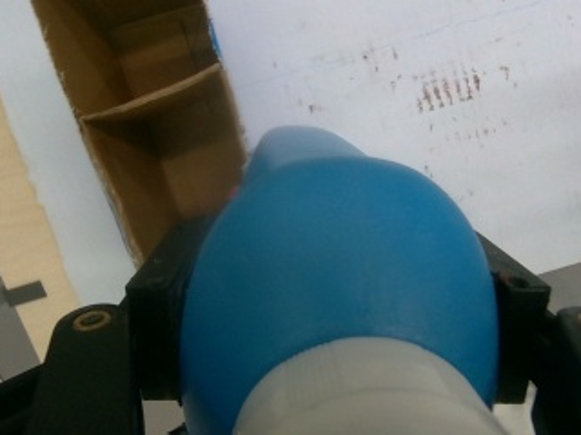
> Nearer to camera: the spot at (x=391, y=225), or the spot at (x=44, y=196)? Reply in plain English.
I'd say the spot at (x=391, y=225).
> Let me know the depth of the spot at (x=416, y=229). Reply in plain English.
Depth: 7.2 cm.
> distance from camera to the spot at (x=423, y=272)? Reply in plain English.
Roughly 6.9 cm.
